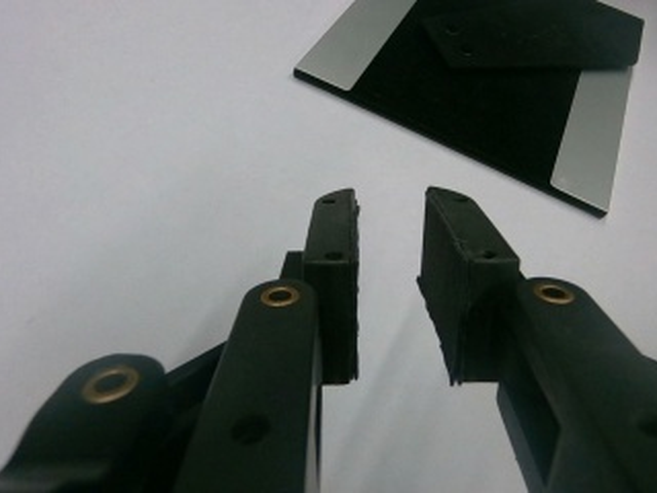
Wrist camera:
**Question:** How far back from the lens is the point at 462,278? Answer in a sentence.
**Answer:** Seen from the camera, the point at 462,278 lies at a depth of 81 mm.

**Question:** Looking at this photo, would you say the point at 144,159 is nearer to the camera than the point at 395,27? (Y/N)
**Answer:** Y

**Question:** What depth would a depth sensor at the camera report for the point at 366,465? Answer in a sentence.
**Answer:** From the lens, the point at 366,465 is about 133 mm away.

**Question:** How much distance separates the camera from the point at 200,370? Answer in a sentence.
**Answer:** The range from the camera to the point at 200,370 is 72 mm.

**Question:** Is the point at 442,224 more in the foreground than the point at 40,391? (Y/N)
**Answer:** Y

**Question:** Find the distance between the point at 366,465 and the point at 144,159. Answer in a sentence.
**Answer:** The vector from the point at 366,465 to the point at 144,159 has a length of 142 mm.

